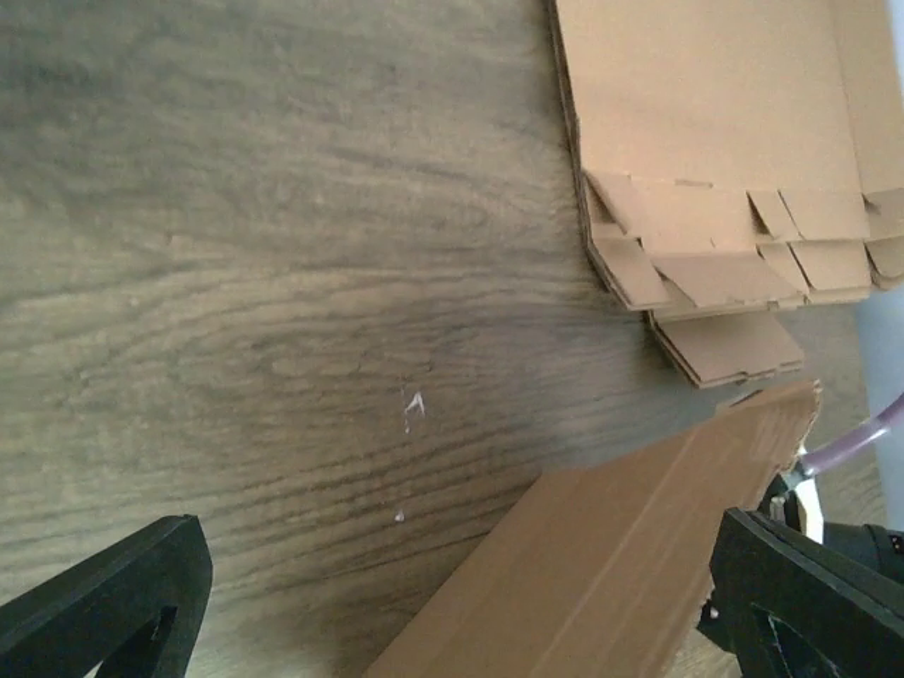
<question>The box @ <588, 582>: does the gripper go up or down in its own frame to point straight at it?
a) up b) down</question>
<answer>b</answer>
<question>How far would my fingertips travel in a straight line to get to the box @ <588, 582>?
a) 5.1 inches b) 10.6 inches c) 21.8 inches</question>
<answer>a</answer>
